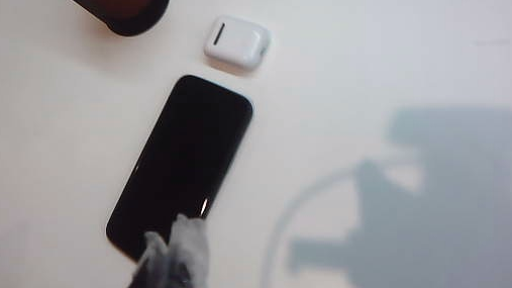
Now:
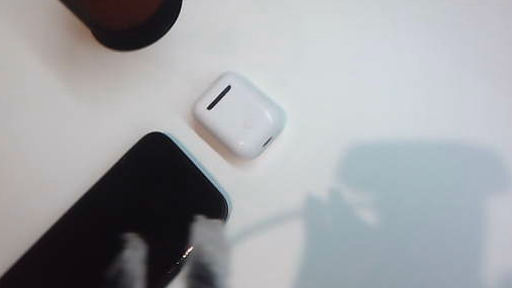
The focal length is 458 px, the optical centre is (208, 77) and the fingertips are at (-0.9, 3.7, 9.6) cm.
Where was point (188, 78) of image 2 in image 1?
[193, 33]
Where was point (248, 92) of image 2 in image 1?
[238, 23]
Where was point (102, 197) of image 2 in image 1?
[165, 131]
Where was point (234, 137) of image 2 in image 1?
[239, 55]
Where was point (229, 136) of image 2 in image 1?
[235, 56]
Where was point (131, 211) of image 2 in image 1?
[190, 132]
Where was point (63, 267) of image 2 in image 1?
[159, 184]
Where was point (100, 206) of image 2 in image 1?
[167, 137]
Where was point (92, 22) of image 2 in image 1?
[108, 18]
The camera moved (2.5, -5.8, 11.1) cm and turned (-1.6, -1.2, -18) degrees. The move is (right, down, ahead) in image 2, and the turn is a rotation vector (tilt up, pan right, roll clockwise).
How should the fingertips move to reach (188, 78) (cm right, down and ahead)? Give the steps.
In image 1: (193, 33)
Lens distortion: small
With the camera's turn undone = (193, 33) rotated by (1.6, 1.2, 18) degrees = (219, 19)
Disparity in y = 19 − 78 = -59 px
Pixels from centre = 19 − 77 = -58 px
Depth = (focal length × move down − pixels from centre × move ahead) ÷ disparity = (458 × (-5.8) − (-58) × 11.1) ÷ (-59) = (-2656.4 − (-643.8)) ÷ (-59) = -2012.6 ÷ (-59) = 34.1 cm
Right of the camera = (x − centre x) × depth ÷ focal length = (188 − 208) × 34.1 ÷ 458 = -1.5 cm
Down from the camera = (y − centre y) × depth ÷ focal length = (78 − 77) × 34.1 ÷ 458 = 0.1 cm
From the fingertips = (right, down, depth) − fingertips = (-1.5, 0.1, 34.1) − (-0.9, 3.7, 9.6) = (-0.6, -3.6, 24.5) cm
Between the fingers? no
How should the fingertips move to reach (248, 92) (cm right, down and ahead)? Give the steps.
In image 1: (238, 23)
Lens distortion: small
With the camera's turn undone = (238, 23) rotated by (1.6, 1.2, 18) degrees = (265, 24)
Disparity in y = 24 − 92 = -68 px
Pixels from centre = 24 − 77 = -53 px
Depth = (focal length × move down − pixels from centre × move ahead) ÷ disparity = (458 × (-5.8) − (-53) × 11.1) ÷ (-68) = (-2656.4 − (-588.3)) ÷ (-68) = -2068.1 ÷ (-68) = 30.4 cm
Right of the camera = (x − centre x) × depth ÷ focal length = (248 − 208) × 30.4 ÷ 458 = 2.7 cm
Down from the camera = (y − centre y) × depth ÷ focal length = (92 − 77) × 30.4 ÷ 458 = 1.0 cm
From the fingertips = (right, down, depth) − fingertips = (2.7, 1.0, 30.4) − (-0.9, 3.7, 9.6) = (3.6, -2.7, 20.8) cm
Between the fingers? no
